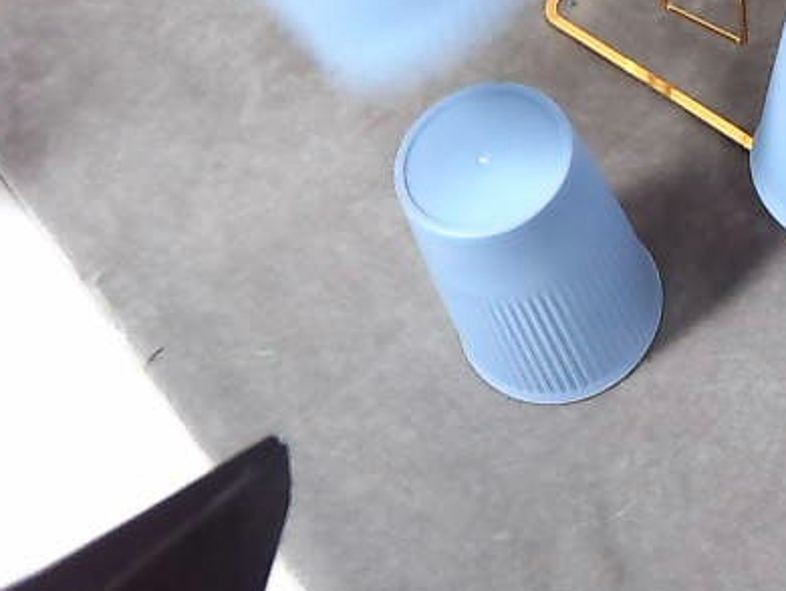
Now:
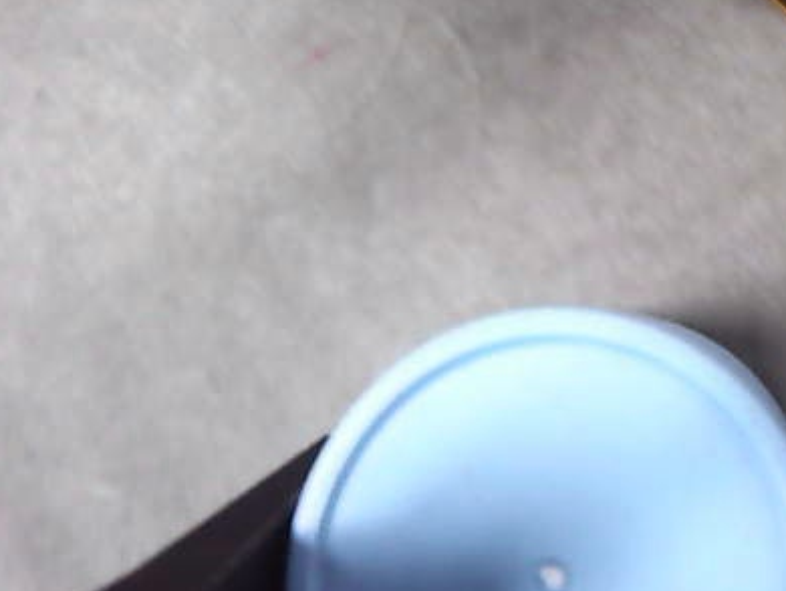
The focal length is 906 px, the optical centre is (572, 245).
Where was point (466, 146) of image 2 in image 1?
hidden
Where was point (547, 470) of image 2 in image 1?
[496, 125]
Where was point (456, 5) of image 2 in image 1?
[449, 88]
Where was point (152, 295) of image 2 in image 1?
[289, 250]
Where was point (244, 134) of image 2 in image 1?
[337, 165]
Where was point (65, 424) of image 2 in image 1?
[241, 323]
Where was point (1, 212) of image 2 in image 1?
[197, 225]
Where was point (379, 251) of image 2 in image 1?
hidden
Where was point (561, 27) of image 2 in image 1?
hidden
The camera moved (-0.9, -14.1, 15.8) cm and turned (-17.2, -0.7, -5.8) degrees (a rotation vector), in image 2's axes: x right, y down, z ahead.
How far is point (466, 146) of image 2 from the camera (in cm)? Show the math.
Same point in image 1: hidden, so can't triangulate
Depth by eye ≈ 22.0 cm
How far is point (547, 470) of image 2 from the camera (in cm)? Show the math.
Same point in image 1: (496, 125)
Lens distortion: small
With the camera's turn undone = (496, 125) rotated by (17.2, 0.7, 5.8) degrees = (529, -179)
Disparity in y = -179 - 470 = -649 px
Pixels from centre = -179 - 245 = -424 px
Depth = (focal length * move down - pixels from centre * move ahead) / disparity = (906 * (-14.1) - (-424) * 15.8) / (-649) = (-12774.6 - (-6699.2)) / (-649) = -6075.4 / (-649) = 9.4 cm
